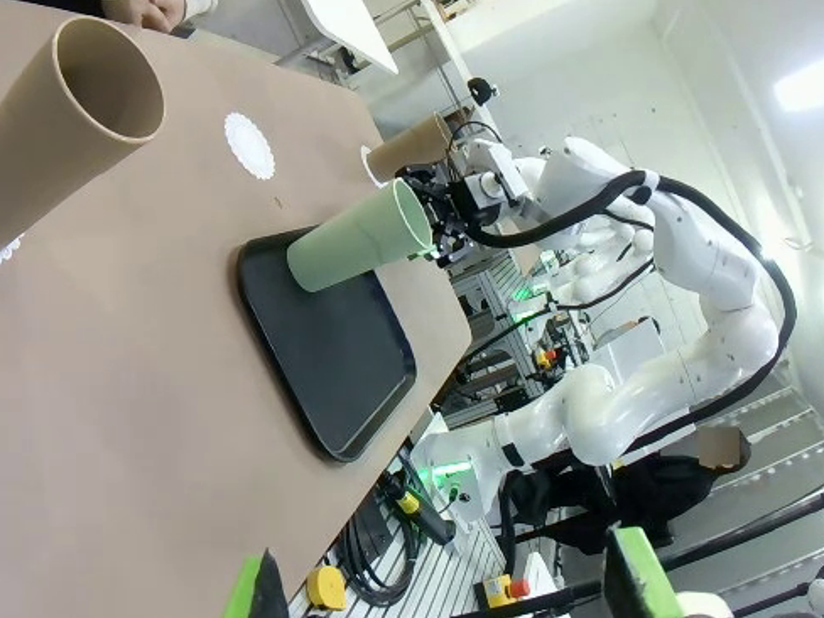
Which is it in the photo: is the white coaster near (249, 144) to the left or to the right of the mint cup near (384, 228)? left
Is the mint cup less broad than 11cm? yes
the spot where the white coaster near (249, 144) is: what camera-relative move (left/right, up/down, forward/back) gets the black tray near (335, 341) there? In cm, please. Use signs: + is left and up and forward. 11.2, 24.8, -1.2
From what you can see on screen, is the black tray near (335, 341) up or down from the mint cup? down
